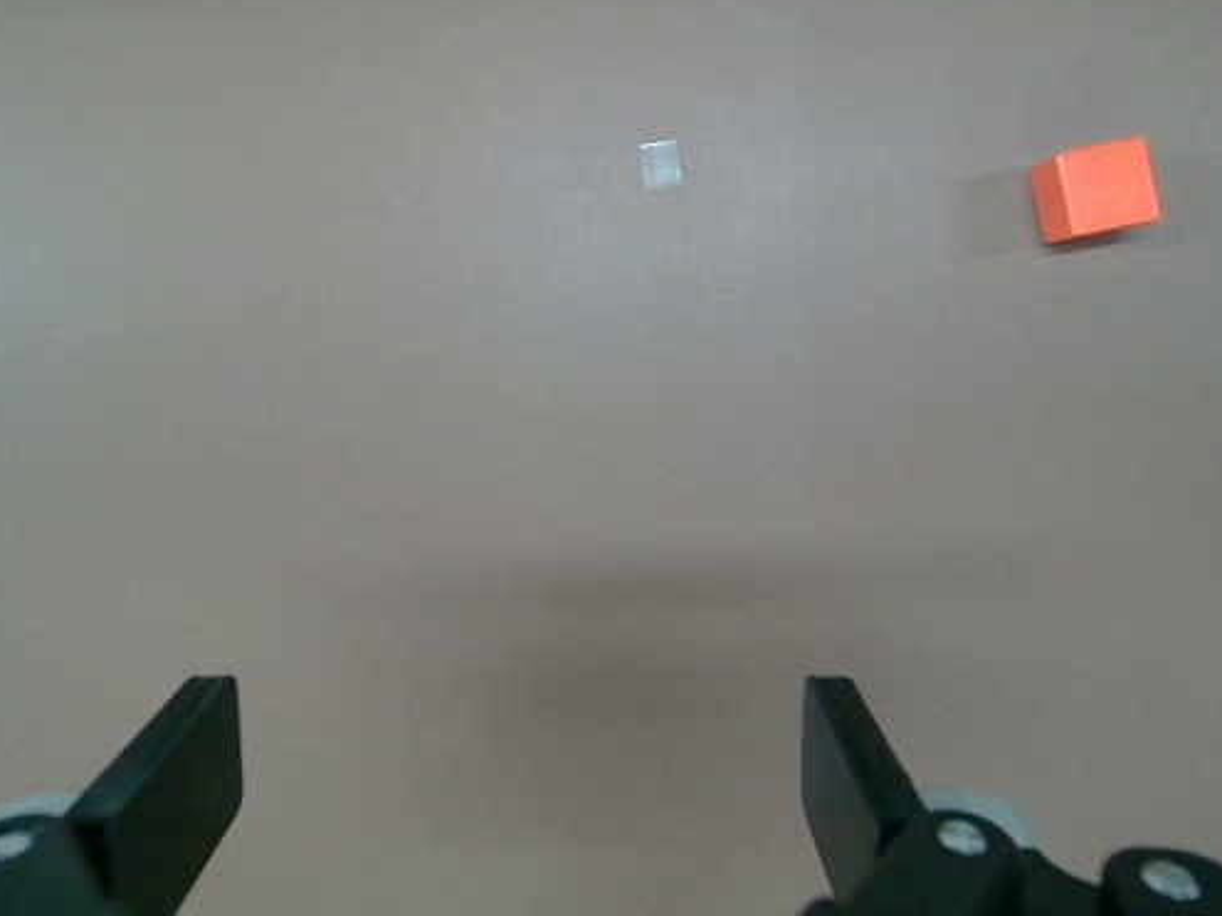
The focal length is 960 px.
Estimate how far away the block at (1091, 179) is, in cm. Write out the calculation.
Physical span ≈ 5.1 cm
Edge pixels: (1084, 146), (1103, 233)
Span in the image = sqrt((1103 - 1084)^2 + (233 - 146)^2) = 89 px
Distance from the camera = focal length * physical span / span in the image = 960 * 5.1 / 89 = 55.0 cm
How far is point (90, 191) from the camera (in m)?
0.662
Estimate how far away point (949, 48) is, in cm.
59.3
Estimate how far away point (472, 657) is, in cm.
62.7
